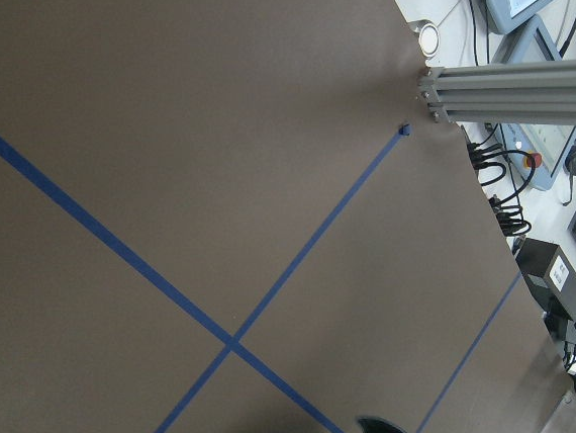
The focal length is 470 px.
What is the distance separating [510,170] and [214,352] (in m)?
0.64

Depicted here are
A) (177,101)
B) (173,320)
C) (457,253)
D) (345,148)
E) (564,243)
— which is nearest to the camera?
(177,101)

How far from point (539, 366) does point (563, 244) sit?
1.106ft

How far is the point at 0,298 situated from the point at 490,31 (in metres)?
0.81

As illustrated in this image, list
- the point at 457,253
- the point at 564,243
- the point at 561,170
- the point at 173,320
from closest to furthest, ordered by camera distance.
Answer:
the point at 173,320
the point at 457,253
the point at 561,170
the point at 564,243

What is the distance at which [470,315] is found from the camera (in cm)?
74.6

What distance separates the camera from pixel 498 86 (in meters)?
0.49

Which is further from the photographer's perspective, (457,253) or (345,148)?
(457,253)

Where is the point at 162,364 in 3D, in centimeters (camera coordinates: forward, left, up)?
(44.7, 11.9, -14.0)

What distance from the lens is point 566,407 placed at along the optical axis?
105.2 cm

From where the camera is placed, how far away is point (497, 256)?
762 millimetres

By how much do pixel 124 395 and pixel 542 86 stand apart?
0.50 metres

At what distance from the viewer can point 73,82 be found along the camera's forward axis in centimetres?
35.8

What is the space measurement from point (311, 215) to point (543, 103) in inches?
10.42

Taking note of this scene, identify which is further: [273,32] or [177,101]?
[273,32]

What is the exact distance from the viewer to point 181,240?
1.427ft

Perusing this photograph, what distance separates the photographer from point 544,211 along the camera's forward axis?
40.62 inches

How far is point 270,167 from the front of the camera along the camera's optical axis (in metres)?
0.48

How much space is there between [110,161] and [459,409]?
68.7 centimetres

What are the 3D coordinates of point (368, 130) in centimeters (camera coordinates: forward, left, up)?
(54.5, -9.3, 10.0)

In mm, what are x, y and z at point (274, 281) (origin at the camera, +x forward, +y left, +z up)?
(507, 15, -70)

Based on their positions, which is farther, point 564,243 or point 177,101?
point 564,243

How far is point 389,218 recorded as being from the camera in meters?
0.59
